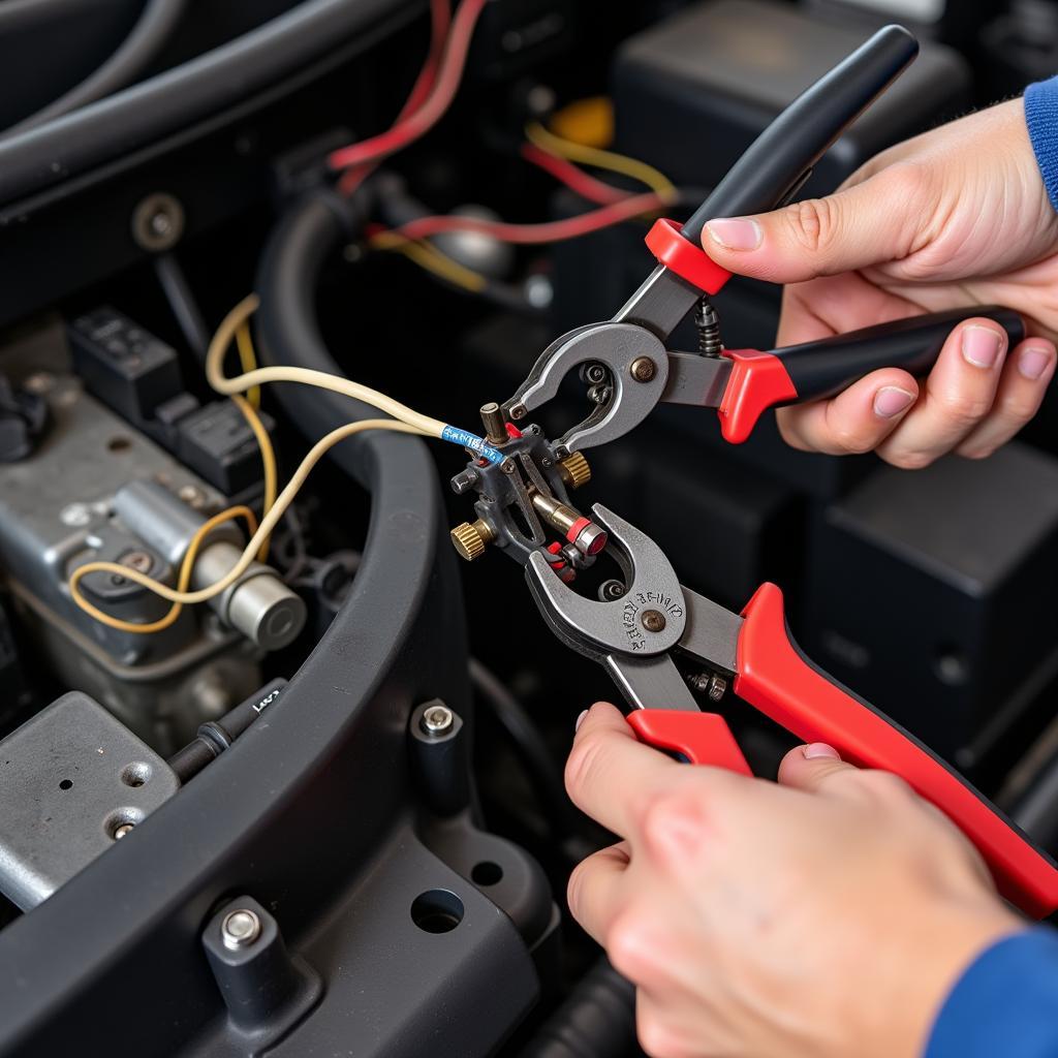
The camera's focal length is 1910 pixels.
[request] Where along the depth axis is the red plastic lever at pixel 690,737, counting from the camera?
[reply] Around 54.7 centimetres.
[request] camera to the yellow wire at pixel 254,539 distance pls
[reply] Around 59.0 centimetres.
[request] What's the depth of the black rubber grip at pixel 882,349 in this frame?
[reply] Around 64.9 centimetres.
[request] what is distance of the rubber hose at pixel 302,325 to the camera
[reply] Around 66.7 centimetres.
